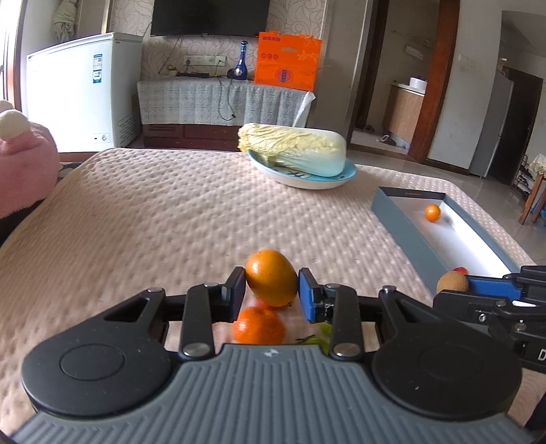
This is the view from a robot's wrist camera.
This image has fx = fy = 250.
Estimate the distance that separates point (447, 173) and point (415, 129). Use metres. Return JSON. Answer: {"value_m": 0.6}
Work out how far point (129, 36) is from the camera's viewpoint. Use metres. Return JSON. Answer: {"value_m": 1.2}
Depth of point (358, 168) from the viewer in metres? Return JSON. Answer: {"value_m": 0.5}
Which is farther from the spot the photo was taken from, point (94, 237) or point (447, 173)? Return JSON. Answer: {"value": "point (447, 173)"}
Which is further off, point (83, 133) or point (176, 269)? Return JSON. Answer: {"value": "point (83, 133)"}
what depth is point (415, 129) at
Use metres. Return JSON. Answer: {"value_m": 2.4}
